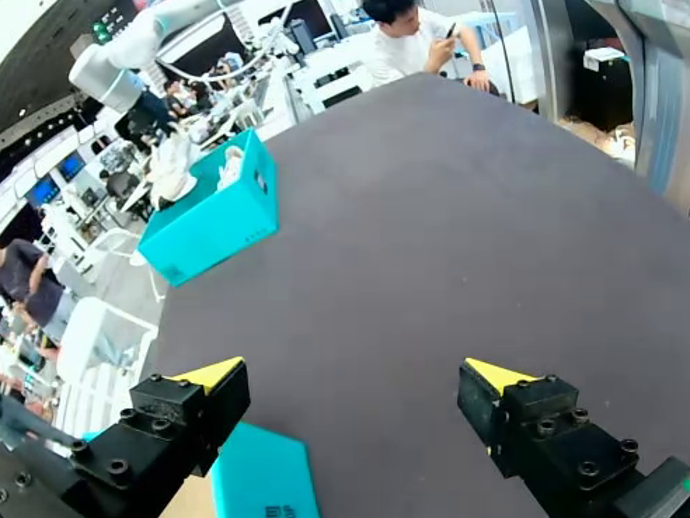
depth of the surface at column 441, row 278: 37 centimeters
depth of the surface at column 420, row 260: 40 centimeters
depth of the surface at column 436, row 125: 63 centimeters
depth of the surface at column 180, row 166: 59 centimeters
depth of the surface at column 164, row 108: 58 centimeters
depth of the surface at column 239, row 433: 21 centimeters
